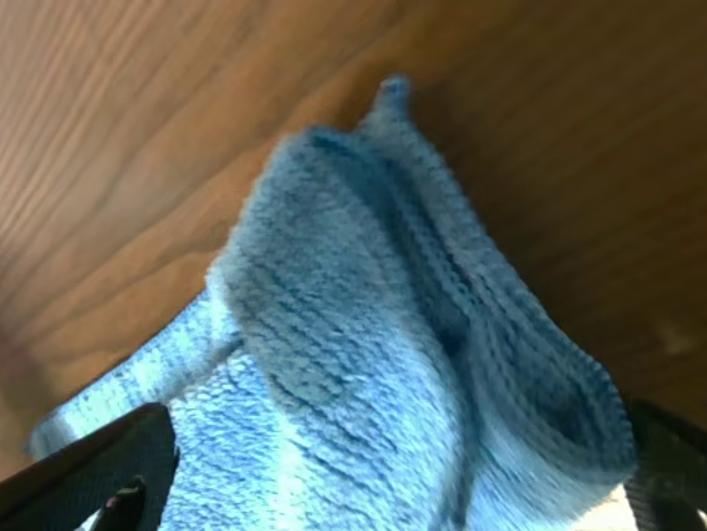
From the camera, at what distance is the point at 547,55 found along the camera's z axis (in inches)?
3.47

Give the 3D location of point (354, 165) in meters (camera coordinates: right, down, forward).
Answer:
(0.000, -0.022, 0.105)

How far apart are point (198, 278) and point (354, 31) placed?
0.311ft

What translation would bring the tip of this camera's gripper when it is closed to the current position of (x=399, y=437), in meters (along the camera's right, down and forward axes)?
(0.002, 0.002, 0.006)

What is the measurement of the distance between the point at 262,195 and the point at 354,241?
0.024 metres

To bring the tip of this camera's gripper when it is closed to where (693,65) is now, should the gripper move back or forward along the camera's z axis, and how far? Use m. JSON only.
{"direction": "back", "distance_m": 0.020}

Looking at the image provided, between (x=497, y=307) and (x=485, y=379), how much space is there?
0.015m

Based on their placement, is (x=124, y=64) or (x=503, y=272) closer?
(x=503, y=272)

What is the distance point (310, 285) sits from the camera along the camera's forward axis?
0.104 m

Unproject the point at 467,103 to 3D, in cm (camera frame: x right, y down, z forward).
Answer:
(2.4, -3.4, 9.9)

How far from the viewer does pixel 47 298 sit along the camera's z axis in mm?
236

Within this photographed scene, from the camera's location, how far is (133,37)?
16.0cm

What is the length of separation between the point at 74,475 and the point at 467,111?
0.094 meters

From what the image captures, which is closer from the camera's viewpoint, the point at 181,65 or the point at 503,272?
the point at 503,272

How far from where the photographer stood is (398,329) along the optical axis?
0.099 metres

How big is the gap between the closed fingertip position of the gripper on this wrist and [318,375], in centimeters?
2.0

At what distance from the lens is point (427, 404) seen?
9.8cm

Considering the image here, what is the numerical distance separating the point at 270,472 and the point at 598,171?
0.411 ft

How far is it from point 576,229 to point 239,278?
0.073m

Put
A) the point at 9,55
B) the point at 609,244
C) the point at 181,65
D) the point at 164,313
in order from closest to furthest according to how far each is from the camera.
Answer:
1. the point at 609,244
2. the point at 181,65
3. the point at 164,313
4. the point at 9,55

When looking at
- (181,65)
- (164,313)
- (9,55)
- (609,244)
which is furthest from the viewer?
(9,55)

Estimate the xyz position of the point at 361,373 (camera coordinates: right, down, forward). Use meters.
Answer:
(0.002, 0.023, 0.102)

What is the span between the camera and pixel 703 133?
0.076 m

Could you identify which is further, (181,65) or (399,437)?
(181,65)

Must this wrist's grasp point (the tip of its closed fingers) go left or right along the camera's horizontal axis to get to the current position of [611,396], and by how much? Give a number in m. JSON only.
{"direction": "right", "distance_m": 0.042}

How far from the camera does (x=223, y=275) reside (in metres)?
0.113

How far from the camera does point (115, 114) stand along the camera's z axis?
0.174 meters
